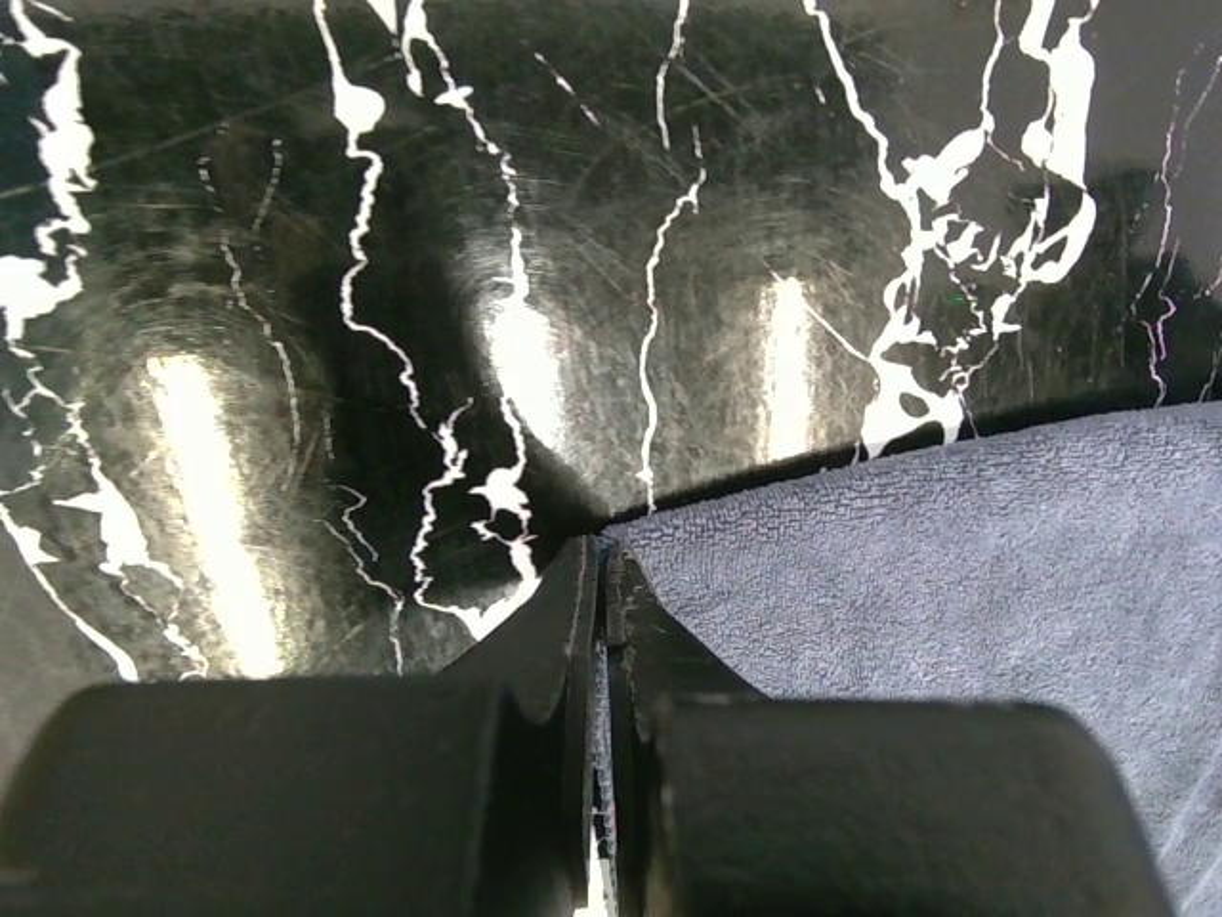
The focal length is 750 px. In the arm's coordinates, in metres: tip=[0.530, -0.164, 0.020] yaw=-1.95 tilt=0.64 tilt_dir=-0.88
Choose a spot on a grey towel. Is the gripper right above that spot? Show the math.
Grey towel: pixel (1037, 564)
Where the gripper would land: (596, 551)
Offset right in the image ≈ 0.107 m
Offset up in the image ≈ -0.012 m
Image right, in the arm's axes = (cos(yaw), sin(yaw)) = (cos(-1.95), sin(-1.95)) = (-0.370, -0.929)
Image up, in the arm's axes = (-sin(yaw), cos(yaw)) = (0.929, -0.370)
Move = offset right × image right + offset up × image up = 0.107 × (-0.370, -0.929) + (-0.012) × (0.929, -0.370) = (-0.051, -0.095) m
New position = tip + move = (0.530, -0.164) + (-0.051, -0.095) = (0.479, -0.259) m
Distance to move = √((-0.051)² + (-0.095)²) = 0.108 m
Lined up (within 0.02 m)? 0.108 ≥ 0.02, so no
